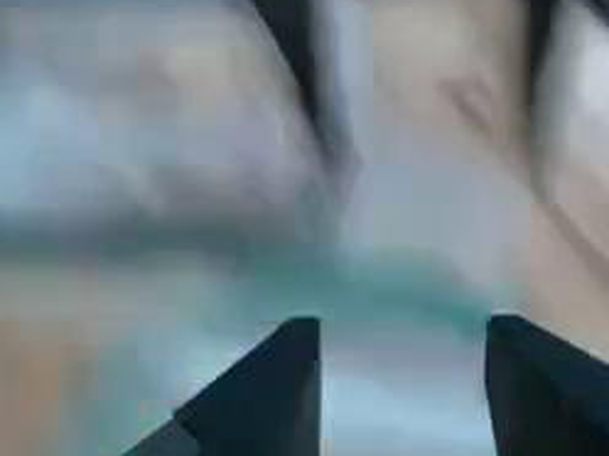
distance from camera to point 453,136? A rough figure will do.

Approximately 14 inches

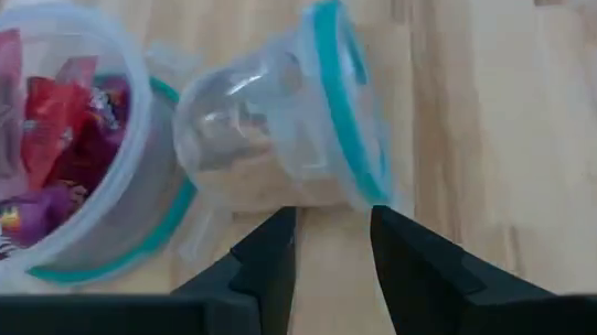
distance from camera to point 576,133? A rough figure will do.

Approximately 9 inches

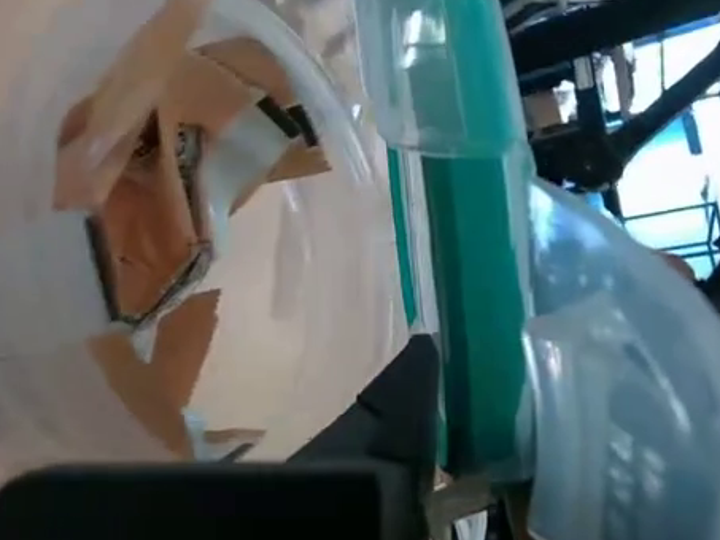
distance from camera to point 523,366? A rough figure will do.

Approximately 3 inches

